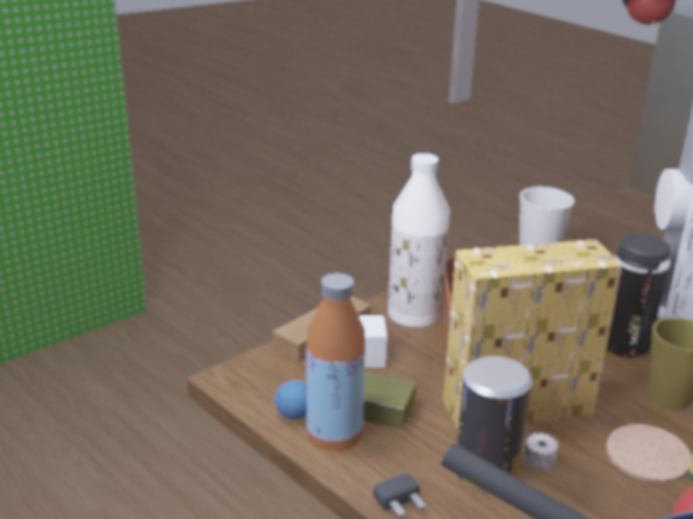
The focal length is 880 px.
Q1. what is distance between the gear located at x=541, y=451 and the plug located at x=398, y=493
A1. about 16.0 cm

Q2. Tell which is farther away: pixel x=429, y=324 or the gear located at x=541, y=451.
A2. pixel x=429, y=324

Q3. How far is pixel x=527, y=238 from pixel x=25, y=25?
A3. about 125.7 cm

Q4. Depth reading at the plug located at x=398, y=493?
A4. about 82.6 cm

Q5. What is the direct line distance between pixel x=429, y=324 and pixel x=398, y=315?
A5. about 4.3 cm

